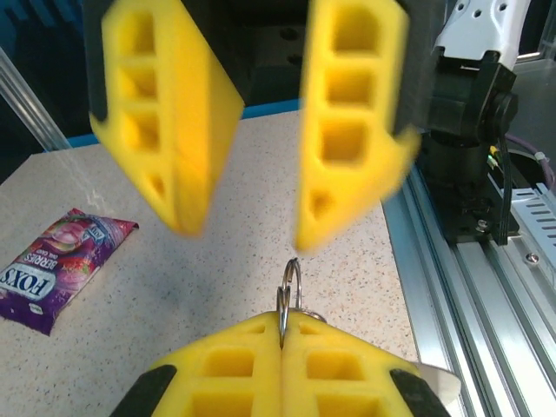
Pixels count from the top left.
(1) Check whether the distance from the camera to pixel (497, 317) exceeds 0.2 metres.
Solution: yes
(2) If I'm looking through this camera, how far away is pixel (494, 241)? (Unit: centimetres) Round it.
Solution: 34 centimetres
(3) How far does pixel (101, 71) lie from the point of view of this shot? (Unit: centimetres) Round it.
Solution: 9 centimetres
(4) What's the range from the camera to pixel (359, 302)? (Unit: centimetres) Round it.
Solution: 32 centimetres
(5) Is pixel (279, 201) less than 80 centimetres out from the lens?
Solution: yes
